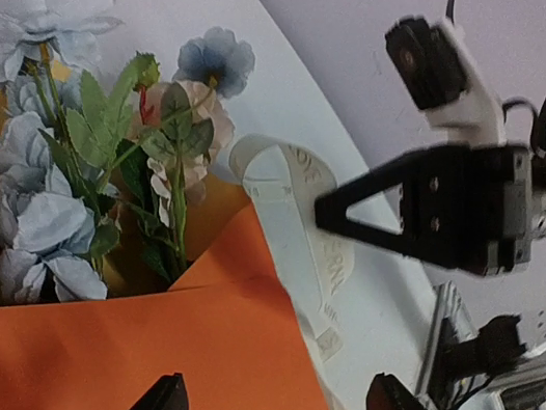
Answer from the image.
Of the two, the orange paper near <115, 385> and pixel <249, 53>, the farther is pixel <249, 53>.
Relative to the camera, pixel <326, 107> sits at a depth of 60 centimeters.
In this image, the depth of pixel <49, 32> is roughly 13 centimeters.
Pixel <155, 3> appears at a camera distance of 37 centimeters.
Pixel <494, 54> has a depth from the camera of 48 centimeters.
The camera is separated from pixel <195, 182> by 24 centimeters.
Pixel <388, 309> is at a depth of 46 centimeters.
